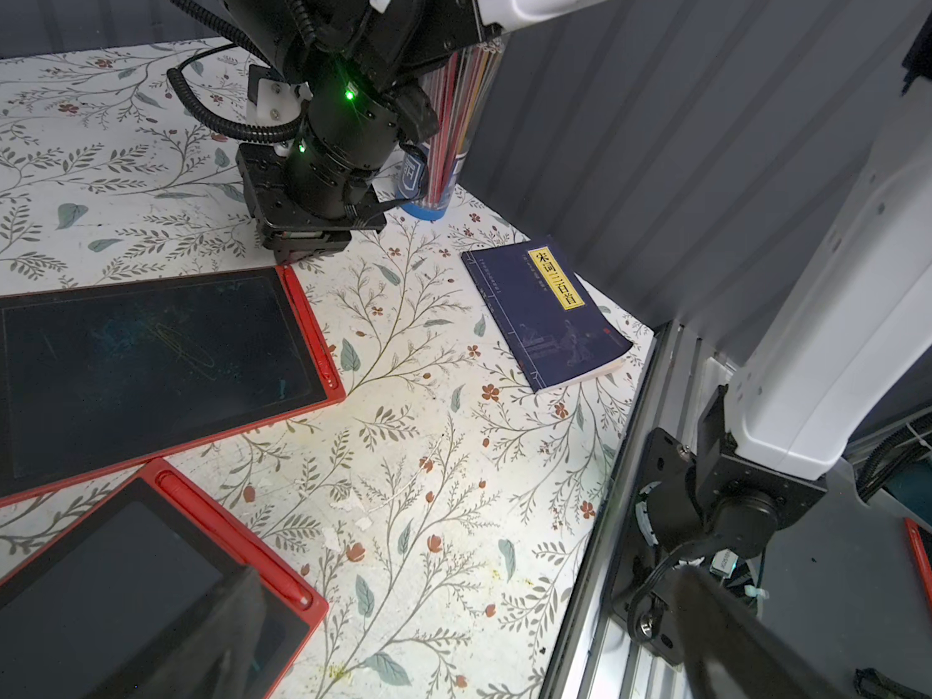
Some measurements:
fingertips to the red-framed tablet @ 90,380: 31.5 cm.
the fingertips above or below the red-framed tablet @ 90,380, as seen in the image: Below.
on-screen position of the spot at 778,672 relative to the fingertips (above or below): Below.
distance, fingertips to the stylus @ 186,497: 24.5 cm.
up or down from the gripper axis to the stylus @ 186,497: Down.
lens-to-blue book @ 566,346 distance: 46.2 cm.
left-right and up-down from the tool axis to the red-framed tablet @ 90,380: Left: 25.1 cm and down: 5.9 cm.
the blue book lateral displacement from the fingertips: Right: 11.2 cm.
